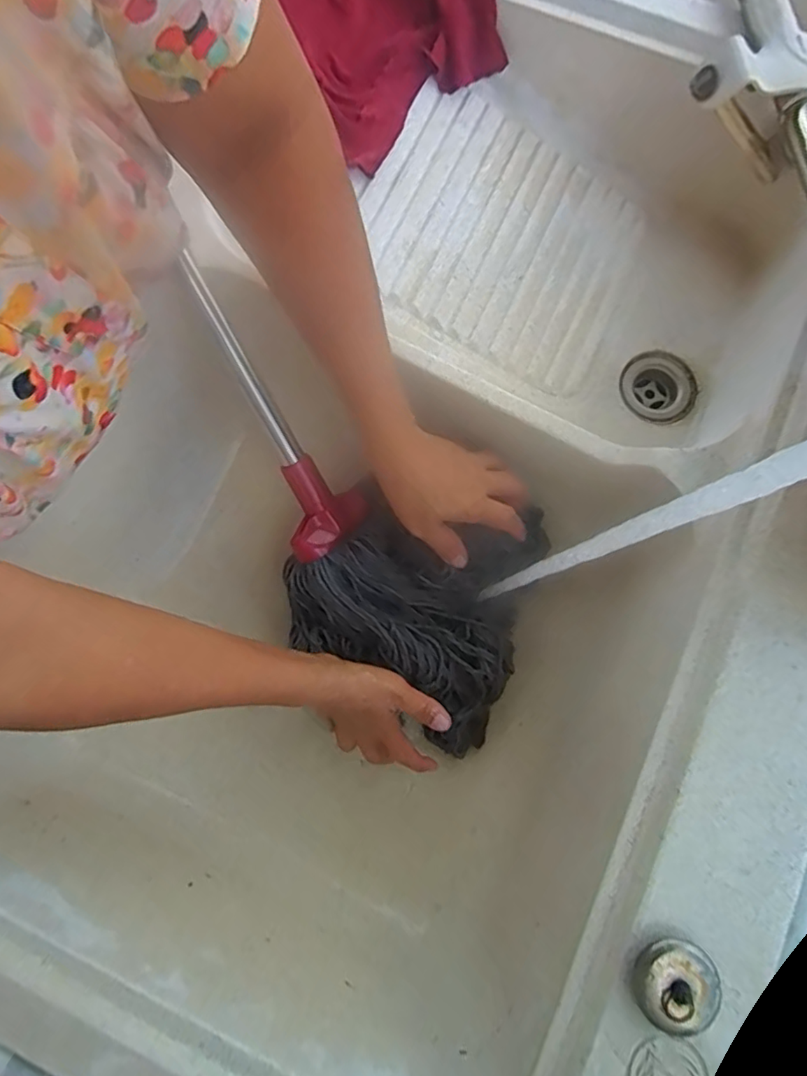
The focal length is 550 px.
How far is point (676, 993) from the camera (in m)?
0.29
